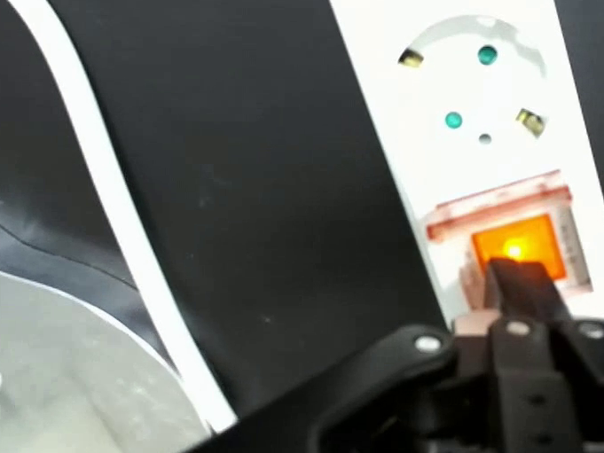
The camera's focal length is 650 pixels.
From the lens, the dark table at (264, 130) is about 8in away.
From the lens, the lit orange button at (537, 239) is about 7in away.
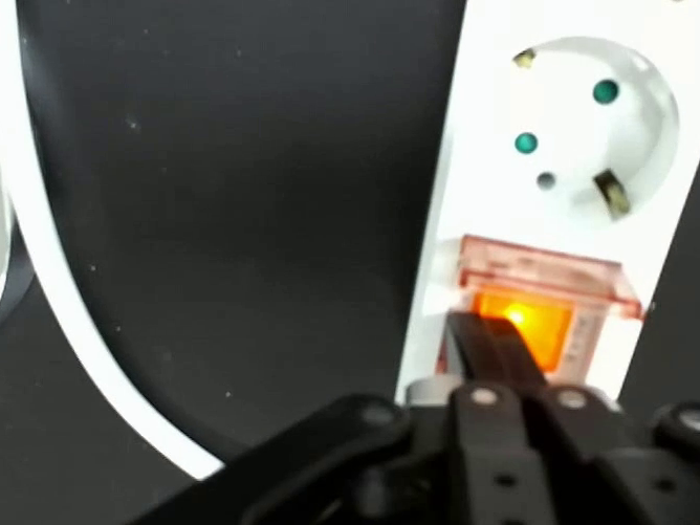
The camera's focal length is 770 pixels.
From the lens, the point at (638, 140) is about 7in away.
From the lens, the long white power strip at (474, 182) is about 7in away.
